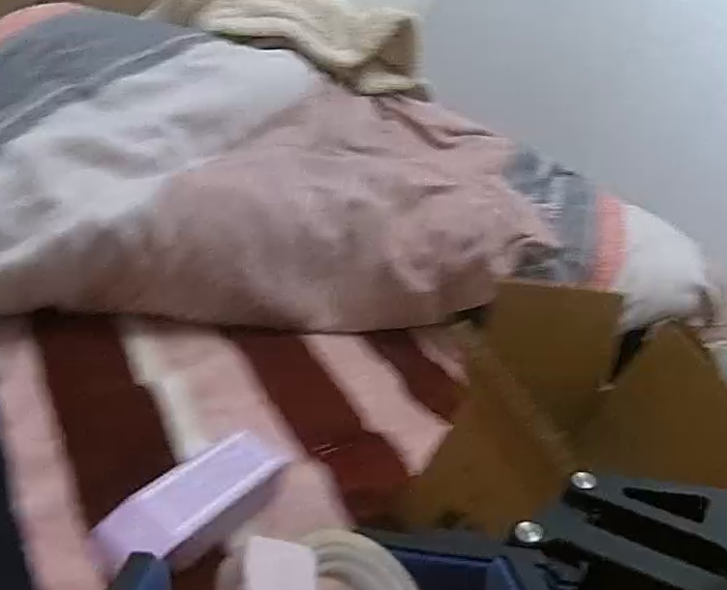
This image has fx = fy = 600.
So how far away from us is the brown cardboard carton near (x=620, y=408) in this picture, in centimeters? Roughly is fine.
38 centimeters.
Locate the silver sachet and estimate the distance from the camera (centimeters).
I don't see a silver sachet.
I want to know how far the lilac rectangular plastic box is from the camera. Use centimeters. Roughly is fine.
28 centimeters.
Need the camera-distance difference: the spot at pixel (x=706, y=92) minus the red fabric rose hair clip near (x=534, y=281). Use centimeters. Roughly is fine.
No red fabric rose hair clip in view, so I can't say.
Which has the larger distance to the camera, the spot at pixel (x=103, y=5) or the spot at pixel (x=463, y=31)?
The spot at pixel (x=463, y=31).
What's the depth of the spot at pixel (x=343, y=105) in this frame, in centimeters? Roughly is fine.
87 centimeters.
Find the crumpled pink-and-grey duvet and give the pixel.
(x=136, y=166)
